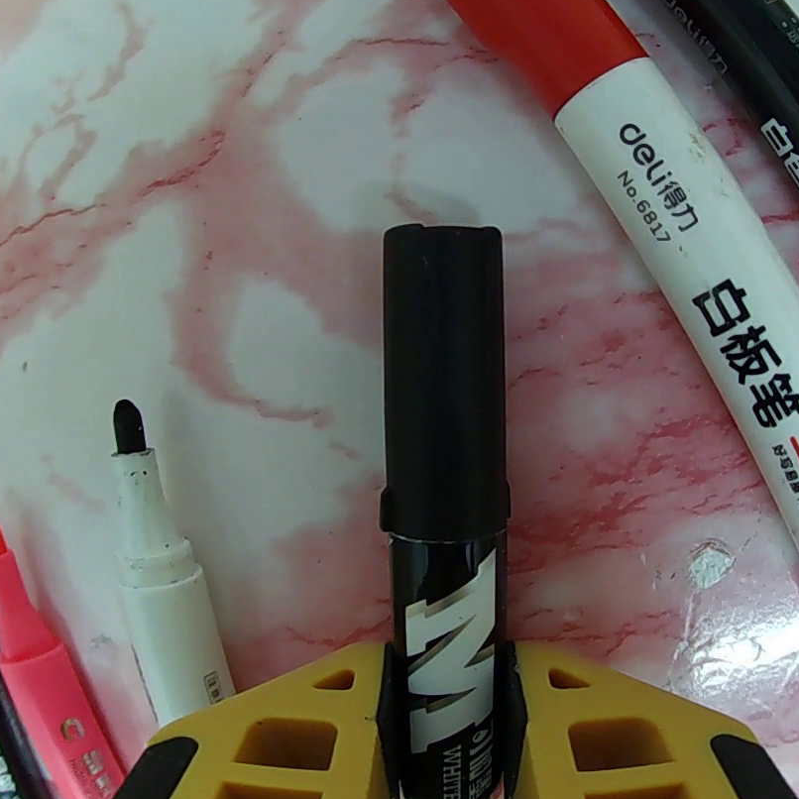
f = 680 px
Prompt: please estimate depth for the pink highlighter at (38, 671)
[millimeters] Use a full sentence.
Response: From where the picture was taken, the pink highlighter at (38, 671) is about 92mm away.

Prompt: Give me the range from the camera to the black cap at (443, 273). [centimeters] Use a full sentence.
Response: From where the picture was taken, the black cap at (443, 273) is about 7.8cm away.

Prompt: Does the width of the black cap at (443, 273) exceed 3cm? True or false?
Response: false

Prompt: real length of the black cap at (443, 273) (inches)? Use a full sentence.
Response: In the real world, the longest dimension of the black cap at (443, 273) is about 1.5in.

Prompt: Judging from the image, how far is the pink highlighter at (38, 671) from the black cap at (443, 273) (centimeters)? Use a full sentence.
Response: The distance from the pink highlighter at (38, 671) to the black cap at (443, 273) is 10.2cm.

